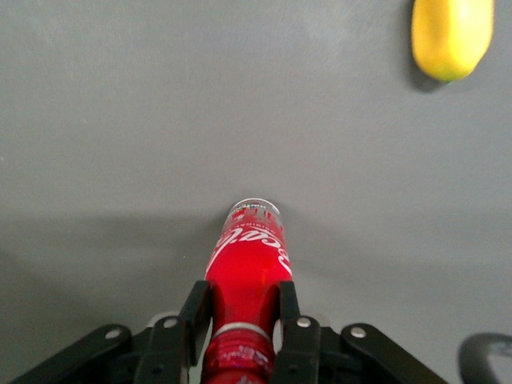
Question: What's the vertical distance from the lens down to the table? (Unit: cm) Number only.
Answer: 28.7

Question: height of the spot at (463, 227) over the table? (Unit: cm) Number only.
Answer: 0.0

